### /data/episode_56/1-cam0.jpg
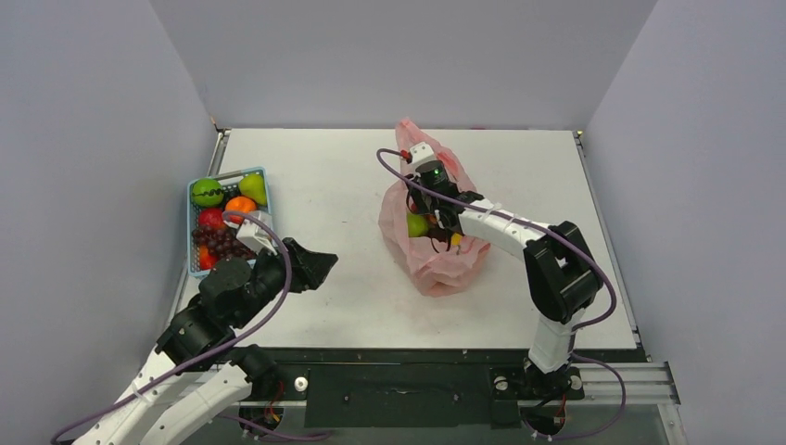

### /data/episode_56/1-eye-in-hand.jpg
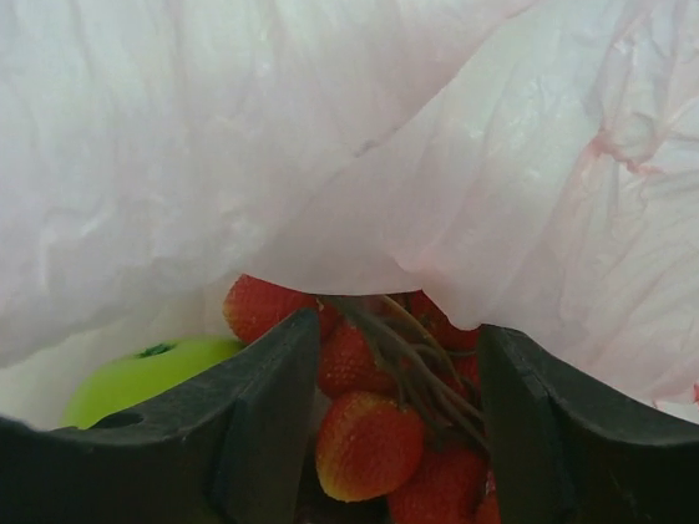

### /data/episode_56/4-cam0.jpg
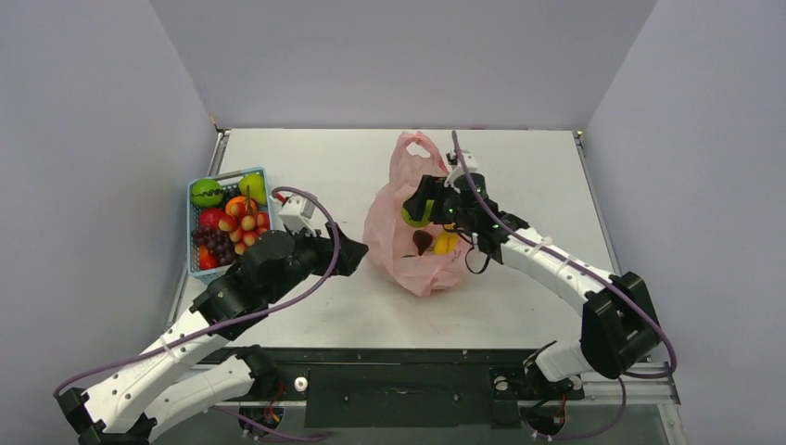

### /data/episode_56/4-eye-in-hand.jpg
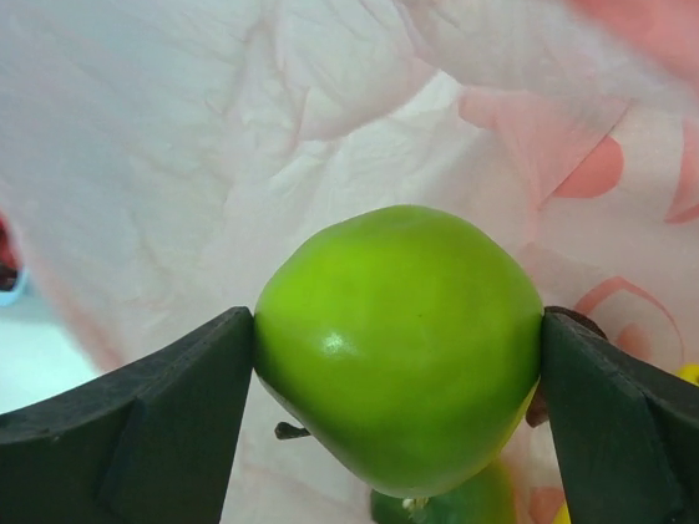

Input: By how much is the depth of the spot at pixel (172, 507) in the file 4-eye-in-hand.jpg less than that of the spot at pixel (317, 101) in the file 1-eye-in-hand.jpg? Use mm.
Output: 137
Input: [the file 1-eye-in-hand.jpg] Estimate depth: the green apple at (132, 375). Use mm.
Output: 190
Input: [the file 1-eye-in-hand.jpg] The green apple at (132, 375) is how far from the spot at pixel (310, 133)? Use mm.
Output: 118
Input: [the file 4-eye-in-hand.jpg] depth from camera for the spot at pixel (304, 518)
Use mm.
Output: 353
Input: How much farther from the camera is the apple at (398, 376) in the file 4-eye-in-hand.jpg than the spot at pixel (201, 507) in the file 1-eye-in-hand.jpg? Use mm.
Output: 50
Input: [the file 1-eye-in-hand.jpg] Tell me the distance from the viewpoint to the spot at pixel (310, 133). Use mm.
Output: 236
